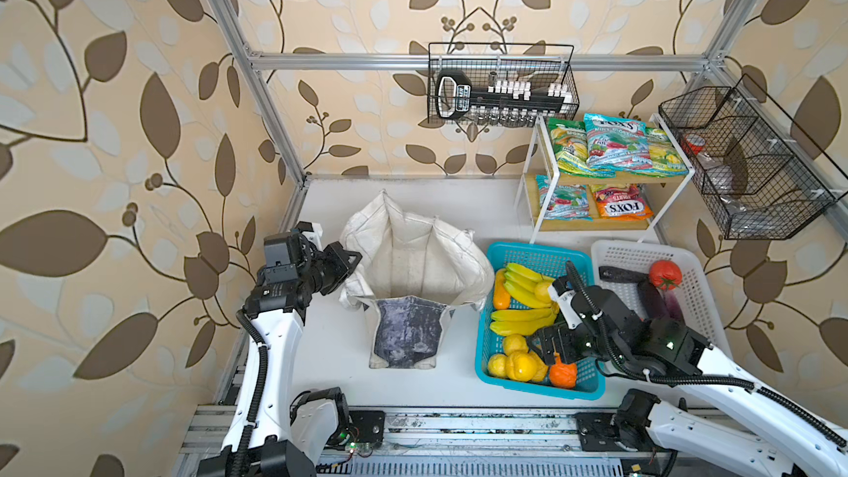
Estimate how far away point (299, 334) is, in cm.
53.0
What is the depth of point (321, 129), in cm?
112.2
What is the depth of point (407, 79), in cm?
98.7
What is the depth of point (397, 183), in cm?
121.9
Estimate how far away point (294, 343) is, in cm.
51.2
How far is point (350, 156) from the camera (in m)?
1.209
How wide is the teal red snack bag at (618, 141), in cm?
13.6
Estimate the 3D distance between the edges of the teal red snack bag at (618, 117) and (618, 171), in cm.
14.8
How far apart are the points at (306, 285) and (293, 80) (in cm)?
66.9
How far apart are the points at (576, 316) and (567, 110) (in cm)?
51.2
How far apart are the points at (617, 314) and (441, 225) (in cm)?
39.4
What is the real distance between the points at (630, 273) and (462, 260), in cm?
47.5
